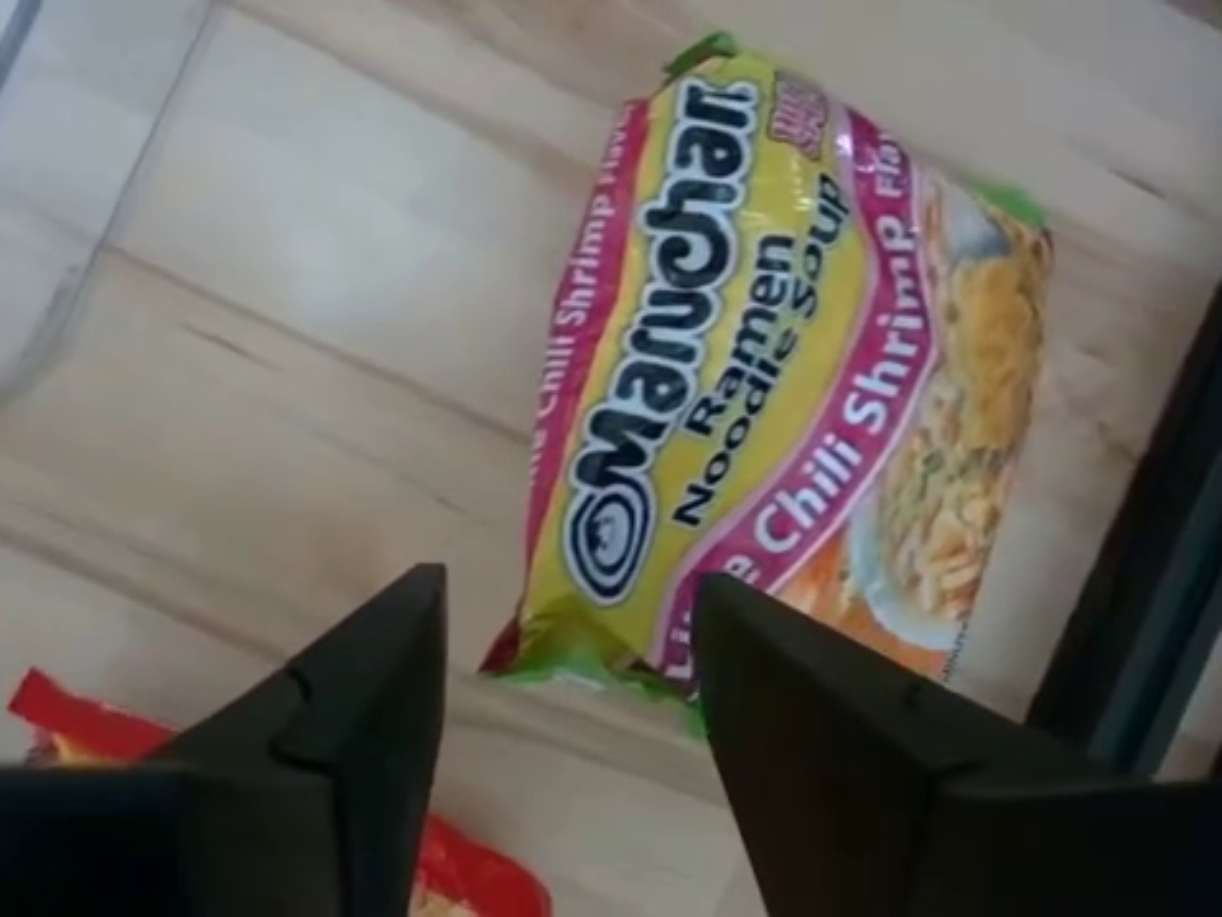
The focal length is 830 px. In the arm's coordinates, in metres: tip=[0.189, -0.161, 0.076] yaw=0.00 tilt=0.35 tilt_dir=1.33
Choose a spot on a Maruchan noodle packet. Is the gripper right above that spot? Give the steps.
Maruchan noodle packet: at (793, 365)
Going straight down, the gripper lands at: (546, 571)
Offset right in the picture ≈ 0.046 m
Offset up in the picture ≈ 0.036 m
Picture right, in the arm's axes = (cos(yaw), sin(yaw)) = (cos(0.00), sin(0.00)) = (1.000, 0.000)
Picture up, in the arm's axes = (-sin(yaw), cos(yaw)) = (0.000, 1.000)
Move = offset right × picture right + offset up × picture up = 0.046 × (1.000, 0.000) + 0.036 × (0.000, 1.000) = (0.046, 0.036) m
New position = tip + move = (0.189, -0.161) + (0.046, 0.036) = (0.235, -0.125) m
Distance to move = √(0.046² + 0.036²) = 0.058 m
Lined up (within 0.02 m)? 0.058 ≥ 0.02, so no
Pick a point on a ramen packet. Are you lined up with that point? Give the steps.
Ramen packet: at (472, 882)
Going straight down, the gripper lands at: (546, 571)
Offset right in the picture ≈ -0.009 m
Offset up in the picture ≈ -0.087 m
Picture right, in the arm's axes = (cos(yaw), sin(yaw)) = (cos(0.00), sin(0.00)) = (1.000, 0.000)
Picture up, in the arm's axes = (-sin(yaw), cos(yaw)) = (0.000, 1.000)
Move = offset right × picture right + offset up × picture up = -0.009 × (1.000, 0.000) + (-0.087) × (0.000, 1.000) = (-0.009, -0.087) m
New position = tip + move = (0.189, -0.161) + (-0.009, -0.087) = (0.180, -0.248) m
Distance to move = √((-0.009)² + (-0.087)²) = 0.087 m
Lined up (within 0.02 m)? 0.087 ≥ 0.02, so no
